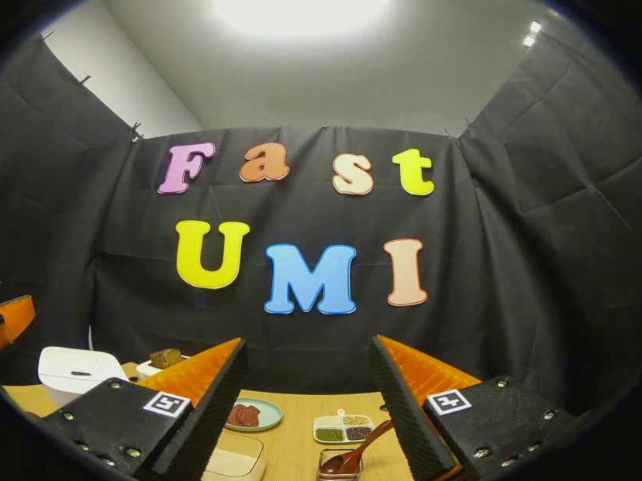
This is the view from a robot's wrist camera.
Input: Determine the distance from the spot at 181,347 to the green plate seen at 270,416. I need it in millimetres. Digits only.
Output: 516
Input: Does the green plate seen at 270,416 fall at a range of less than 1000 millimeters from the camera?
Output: yes
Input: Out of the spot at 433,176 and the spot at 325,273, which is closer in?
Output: spot at 325,273
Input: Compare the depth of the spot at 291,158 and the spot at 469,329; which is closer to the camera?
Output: spot at 469,329
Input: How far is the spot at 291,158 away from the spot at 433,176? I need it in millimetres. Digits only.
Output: 736
